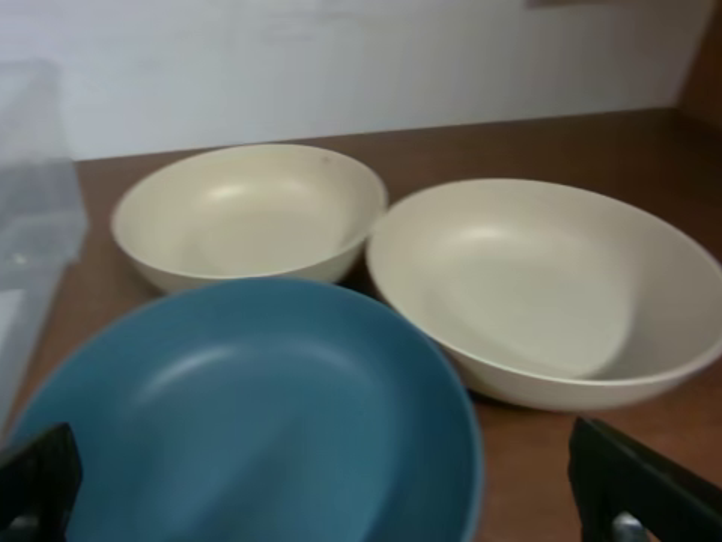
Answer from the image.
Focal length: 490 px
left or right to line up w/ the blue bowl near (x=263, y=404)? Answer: Left
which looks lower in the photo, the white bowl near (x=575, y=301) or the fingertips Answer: The fingertips
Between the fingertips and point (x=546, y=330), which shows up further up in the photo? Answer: Point (x=546, y=330)
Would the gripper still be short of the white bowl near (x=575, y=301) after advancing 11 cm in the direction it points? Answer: Yes
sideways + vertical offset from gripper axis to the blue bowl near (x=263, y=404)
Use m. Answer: Left by 0.027 m; down by 0.106 m
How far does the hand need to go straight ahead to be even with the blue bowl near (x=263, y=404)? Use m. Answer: 0.140 m
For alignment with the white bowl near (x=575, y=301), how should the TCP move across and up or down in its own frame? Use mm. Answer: Right by 179 mm; down by 87 mm
